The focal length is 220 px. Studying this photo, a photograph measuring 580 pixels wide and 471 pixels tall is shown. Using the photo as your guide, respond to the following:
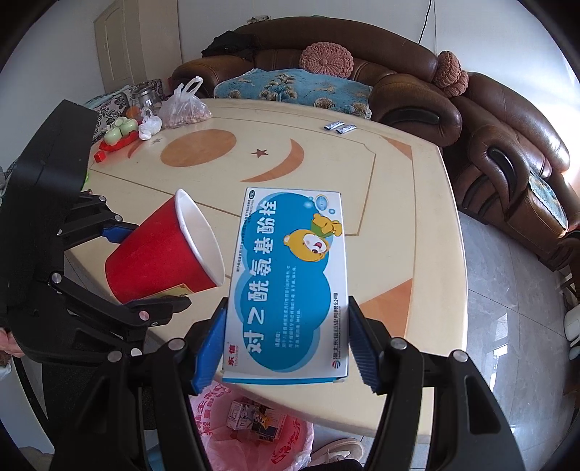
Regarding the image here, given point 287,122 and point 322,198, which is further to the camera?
point 287,122

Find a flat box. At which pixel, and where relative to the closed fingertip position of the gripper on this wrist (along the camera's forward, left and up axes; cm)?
(286, 283), offset (-2.2, 0.1, 1.8)

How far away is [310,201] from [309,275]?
0.149ft

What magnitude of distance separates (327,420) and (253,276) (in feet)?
0.662

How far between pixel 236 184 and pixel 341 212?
0.314 metres

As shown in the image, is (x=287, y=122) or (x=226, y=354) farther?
(x=287, y=122)

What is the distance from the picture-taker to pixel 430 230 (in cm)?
34.5

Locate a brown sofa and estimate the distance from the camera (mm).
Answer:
(417, 94), 721 mm

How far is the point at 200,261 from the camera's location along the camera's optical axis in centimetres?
13.2

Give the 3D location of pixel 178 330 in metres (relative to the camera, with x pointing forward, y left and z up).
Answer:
(0.239, 0.135, -0.107)

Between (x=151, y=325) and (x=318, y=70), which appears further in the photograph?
(x=318, y=70)

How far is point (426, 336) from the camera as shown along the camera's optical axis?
23.5 cm

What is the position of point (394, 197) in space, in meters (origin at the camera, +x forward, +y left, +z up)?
(0.392, -0.208, 0.092)

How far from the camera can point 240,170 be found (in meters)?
0.426

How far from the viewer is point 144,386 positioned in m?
0.057

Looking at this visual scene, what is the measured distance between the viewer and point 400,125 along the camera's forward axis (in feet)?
2.891

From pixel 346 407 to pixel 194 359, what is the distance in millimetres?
209

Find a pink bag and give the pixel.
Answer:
(261, 445)

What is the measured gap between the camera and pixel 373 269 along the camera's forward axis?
0.974ft

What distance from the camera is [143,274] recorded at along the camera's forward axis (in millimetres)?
131
